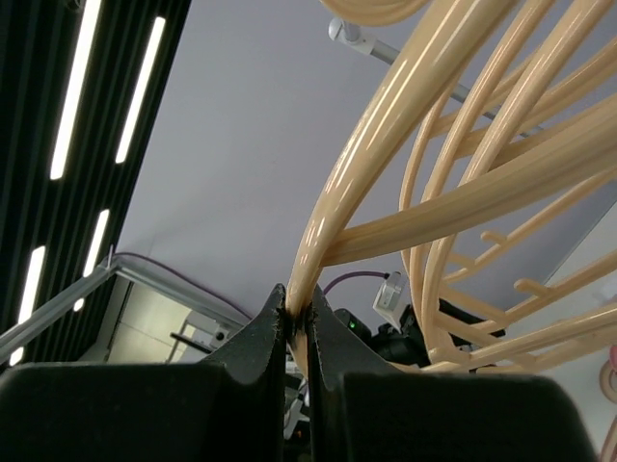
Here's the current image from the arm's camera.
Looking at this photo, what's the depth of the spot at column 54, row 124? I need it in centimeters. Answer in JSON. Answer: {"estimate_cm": 234.3}
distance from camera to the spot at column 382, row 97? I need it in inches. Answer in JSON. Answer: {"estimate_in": 2.8}
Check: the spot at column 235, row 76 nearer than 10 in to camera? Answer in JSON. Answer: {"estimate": false}
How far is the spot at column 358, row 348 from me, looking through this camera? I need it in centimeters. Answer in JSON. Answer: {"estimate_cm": 8.1}
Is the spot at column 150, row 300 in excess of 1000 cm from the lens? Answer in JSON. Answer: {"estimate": false}
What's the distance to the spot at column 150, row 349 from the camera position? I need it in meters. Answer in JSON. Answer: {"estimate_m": 4.199}
